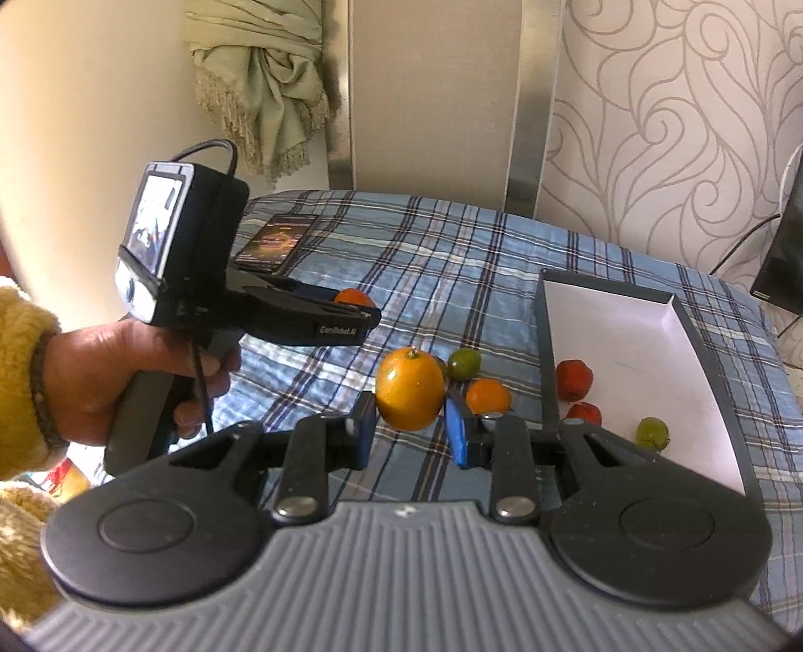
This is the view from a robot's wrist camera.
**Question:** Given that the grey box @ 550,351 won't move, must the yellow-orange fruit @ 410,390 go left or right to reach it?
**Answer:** right

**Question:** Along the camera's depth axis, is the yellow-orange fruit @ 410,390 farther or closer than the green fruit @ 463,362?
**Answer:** closer

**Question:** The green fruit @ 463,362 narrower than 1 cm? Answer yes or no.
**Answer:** no

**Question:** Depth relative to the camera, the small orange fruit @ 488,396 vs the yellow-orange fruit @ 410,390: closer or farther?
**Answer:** farther

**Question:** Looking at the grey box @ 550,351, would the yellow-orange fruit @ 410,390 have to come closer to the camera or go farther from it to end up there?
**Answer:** farther

